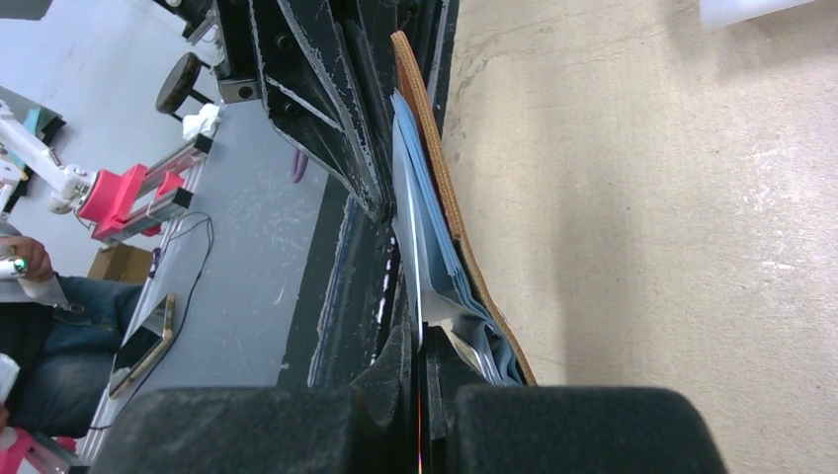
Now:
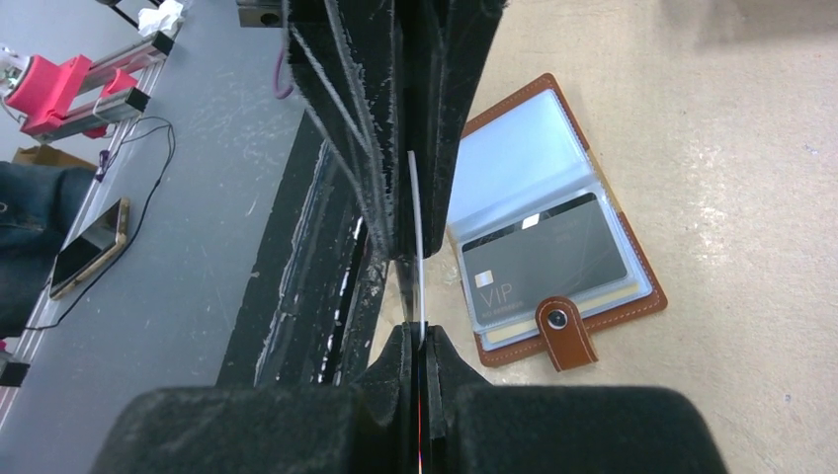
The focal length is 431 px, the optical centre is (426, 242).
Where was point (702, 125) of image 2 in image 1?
[740, 164]
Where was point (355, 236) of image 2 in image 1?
[378, 319]
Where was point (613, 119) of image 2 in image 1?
[635, 168]
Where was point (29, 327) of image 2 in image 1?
[92, 427]
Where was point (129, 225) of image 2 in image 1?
[175, 320]
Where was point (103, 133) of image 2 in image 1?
[158, 231]
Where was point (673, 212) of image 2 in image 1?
[723, 269]
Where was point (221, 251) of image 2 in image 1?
[254, 342]
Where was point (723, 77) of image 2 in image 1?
[756, 106]
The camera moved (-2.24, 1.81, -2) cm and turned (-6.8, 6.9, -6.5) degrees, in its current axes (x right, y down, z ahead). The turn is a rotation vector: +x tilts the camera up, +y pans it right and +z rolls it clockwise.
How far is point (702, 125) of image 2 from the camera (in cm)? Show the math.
Match in image 1: (740, 164)
Lens distortion: small
Without the rotation = (740, 164) rotated by (6.8, -6.9, 6.5) degrees = (682, 150)
Disparity in y = 150 - 125 = 25 px
Pixels from centre = 150 - 242 = -92 px
Depth = (focal length * move down - pixels from centre * move ahead) / disparity = (431 * 1.81 - (-92) * (-2)) / 25 = (780.11 - 184) / 25 = 596.11 / 25 = 23.8 cm
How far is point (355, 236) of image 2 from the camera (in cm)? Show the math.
Match in image 1: (378, 319)
Lens distortion: small
Without the rotation = (378, 319) rotated by (6.8, -6.9, 6.5) degrees = (320, 259)
Disparity in x = 320 - 355 = -35 px
Pixels from centre = 320 - 426 = -106 px
Depth = (focal length * move right - pixels from centre * move ahead) / disparity = (431 * (-2.24) - (-106) * (-2)) / (-35) = (-965.44 - 212) / (-35) = -1177.44 / (-35) = 33.6 cm
